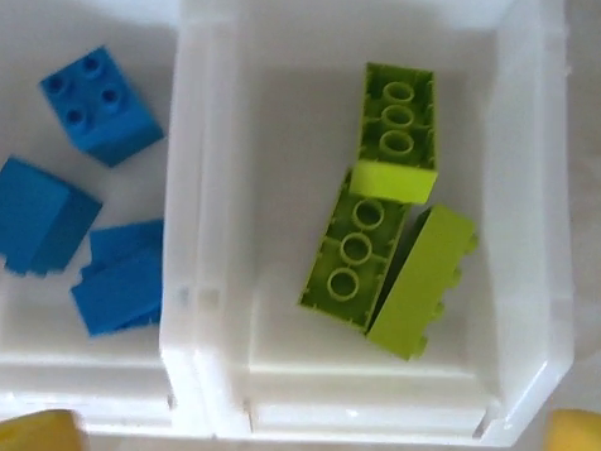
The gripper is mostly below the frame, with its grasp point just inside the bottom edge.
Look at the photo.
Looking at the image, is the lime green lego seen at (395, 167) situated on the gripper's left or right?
Right.

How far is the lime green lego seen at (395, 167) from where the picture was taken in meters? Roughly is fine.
Roughly 0.19 m.

